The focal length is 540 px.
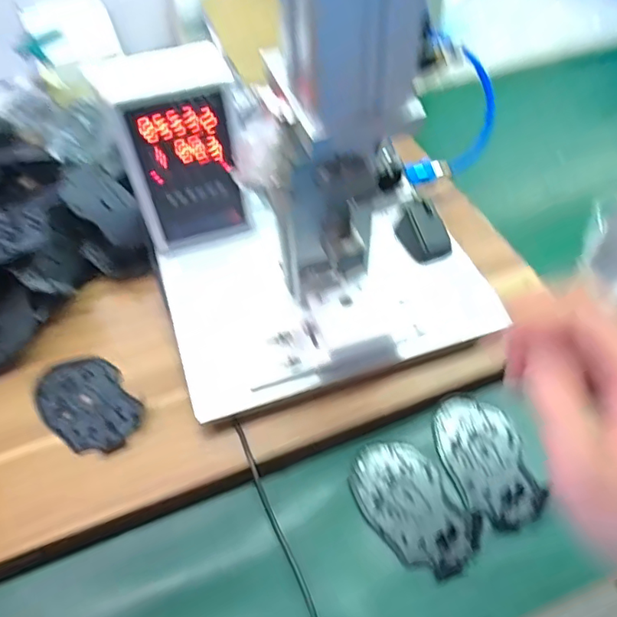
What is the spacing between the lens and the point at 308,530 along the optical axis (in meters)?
0.438

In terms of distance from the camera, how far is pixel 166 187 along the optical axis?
52.1cm

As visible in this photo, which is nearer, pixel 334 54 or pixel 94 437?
pixel 334 54

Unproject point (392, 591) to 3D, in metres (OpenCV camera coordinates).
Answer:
(0.066, 0.223, 0.422)

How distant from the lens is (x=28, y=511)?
1.486 ft

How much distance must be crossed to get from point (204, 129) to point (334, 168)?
0.185 metres

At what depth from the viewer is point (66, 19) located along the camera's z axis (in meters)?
0.863

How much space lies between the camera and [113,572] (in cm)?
44.0

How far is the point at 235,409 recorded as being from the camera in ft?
1.513

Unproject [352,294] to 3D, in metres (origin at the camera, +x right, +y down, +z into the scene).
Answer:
(0.039, -0.012, 0.478)

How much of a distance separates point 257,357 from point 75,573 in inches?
8.98

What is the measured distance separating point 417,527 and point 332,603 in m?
0.090

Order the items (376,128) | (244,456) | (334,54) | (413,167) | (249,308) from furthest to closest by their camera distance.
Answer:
(413,167) > (249,308) > (244,456) > (376,128) > (334,54)

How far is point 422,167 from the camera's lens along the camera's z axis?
61.8 centimetres

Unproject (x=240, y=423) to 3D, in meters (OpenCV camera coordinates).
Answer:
(-0.059, 0.101, 0.473)

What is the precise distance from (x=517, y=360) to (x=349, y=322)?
217mm

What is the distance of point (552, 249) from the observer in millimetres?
611

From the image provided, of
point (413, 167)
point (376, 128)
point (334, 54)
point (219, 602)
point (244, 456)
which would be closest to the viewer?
point (334, 54)

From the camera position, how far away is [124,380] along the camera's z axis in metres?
0.513

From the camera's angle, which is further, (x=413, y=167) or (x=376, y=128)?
(x=413, y=167)

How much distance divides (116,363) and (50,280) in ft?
0.362

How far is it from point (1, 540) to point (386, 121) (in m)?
0.441

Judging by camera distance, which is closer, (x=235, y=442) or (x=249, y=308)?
(x=235, y=442)
